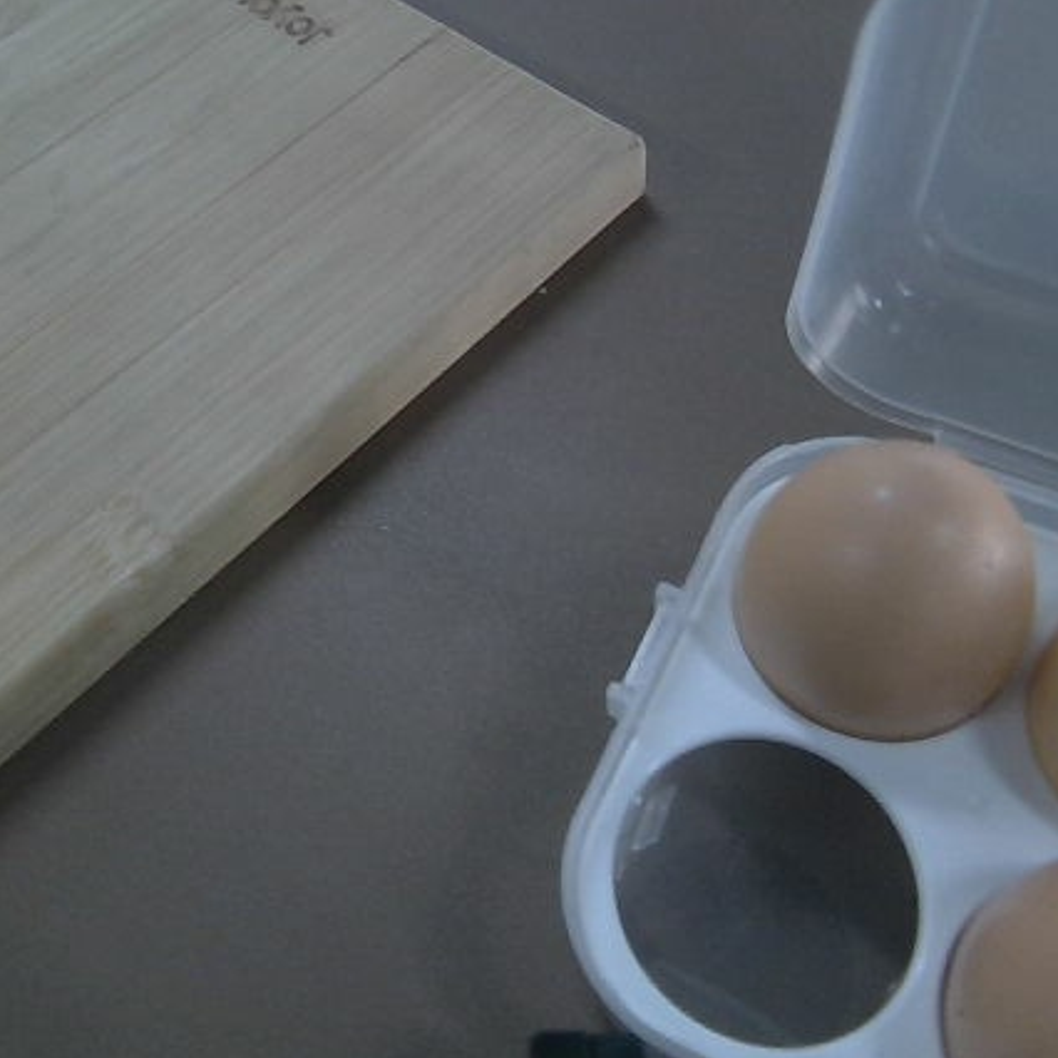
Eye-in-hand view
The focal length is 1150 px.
The actual distance between the egg at x=885, y=589 and the box at x=1049, y=271 is close to 126 millimeters.
Side to side, the width of the egg at x=885, y=589 is about 42 millimeters.
The depth of the box is 252 millimeters.
